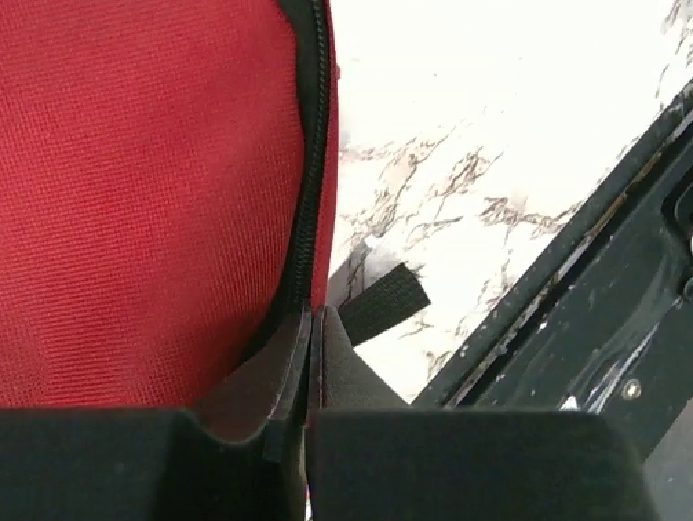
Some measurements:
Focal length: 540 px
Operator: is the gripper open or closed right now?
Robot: it looks closed, with the fingertips together.
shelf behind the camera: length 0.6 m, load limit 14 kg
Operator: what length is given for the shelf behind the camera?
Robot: 0.6 m
Operator: In terms of depth, which comes first from the camera: the point at (469,120) or the point at (91,141)? Use a full sentence.
Robot: When the point at (469,120) and the point at (91,141) are compared by distance to the camera, the closer is the point at (91,141).
Operator: Give the depth of the point at (572,163) relative to the camera. Use a full sentence.
Robot: The point at (572,163) appears at a camera distance of 0.278 m.
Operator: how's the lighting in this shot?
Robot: bright, with the pale surface washed out
Operator: Can you estimate how far the zipper at (320,123) is from the point at (637,394)? Use a full sentence.
Robot: Going straight from the point at (637,394) to the zipper at (320,123) covers 0.267 m.
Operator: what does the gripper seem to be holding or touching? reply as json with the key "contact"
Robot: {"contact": "edge of a red fabric item with a black zipper"}
